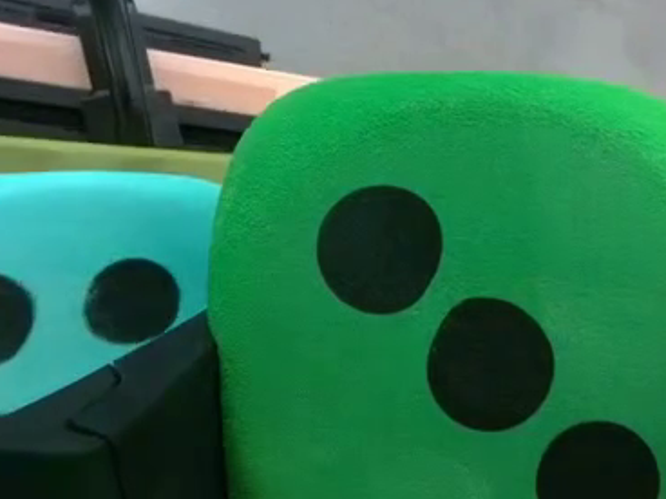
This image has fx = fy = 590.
wrist-cam end effector alignment to the teal die at [28, 304] (centimeters; count right and up as positive)	[-8, 0]
end effector tip to the bright green die at [478, 313] distance (centimeters)	3
